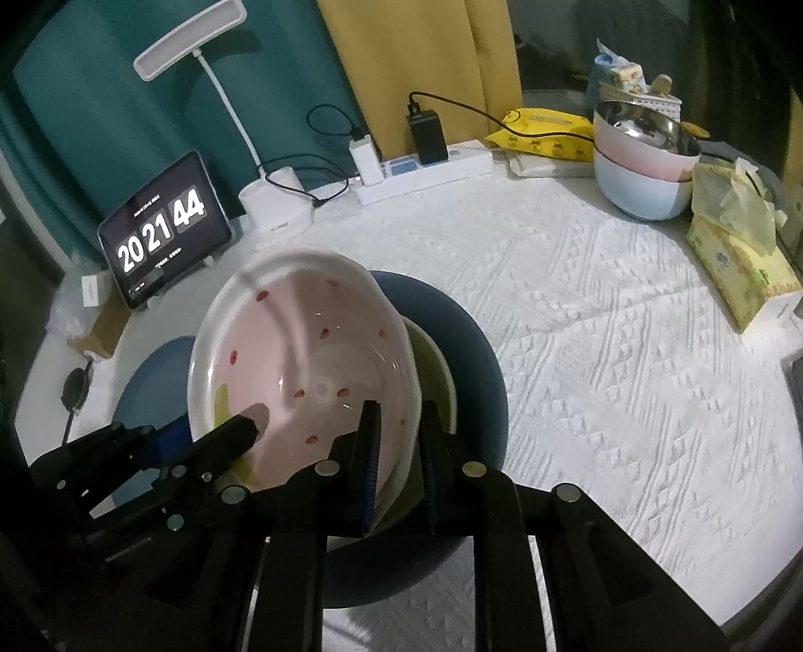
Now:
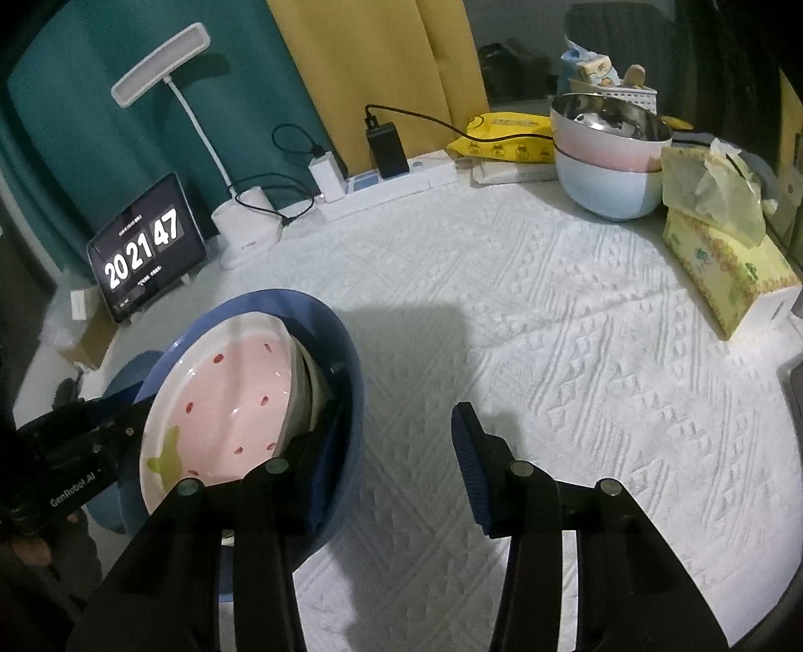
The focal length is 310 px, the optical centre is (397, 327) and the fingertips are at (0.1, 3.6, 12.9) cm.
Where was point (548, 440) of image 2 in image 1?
[608, 412]
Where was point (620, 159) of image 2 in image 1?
[656, 168]
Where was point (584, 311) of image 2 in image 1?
[627, 302]
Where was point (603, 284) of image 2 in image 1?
[639, 278]
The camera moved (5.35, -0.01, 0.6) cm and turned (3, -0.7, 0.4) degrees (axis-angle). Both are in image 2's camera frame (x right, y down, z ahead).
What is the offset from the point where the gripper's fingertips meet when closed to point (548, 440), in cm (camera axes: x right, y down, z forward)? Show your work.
Same point in image 1: (608, 412)
Lens distortion: too large to triangulate
Depth: about 14.6 cm
Right of the camera: about 8.2 cm
Down from the camera: about 6.1 cm
From the fingertips = (right, down, depth) - fingertips = (8.2, 6.1, 14.6) - (0.1, 3.6, 12.9) = (8.1, 2.5, 1.7) cm
Between the fingers? no
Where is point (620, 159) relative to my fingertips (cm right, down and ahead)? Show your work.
Same point in image 1: (656, 168)
Lens distortion: too large to triangulate
Depth: about 16.3 cm
Right of the camera: about 16.9 cm
Down from the camera: about -12.8 cm
From the fingertips = (right, down, depth) - fingertips = (16.9, -12.8, 16.3) - (0.1, 3.6, 12.9) = (16.8, -16.4, 3.4) cm
Between the fingers? no
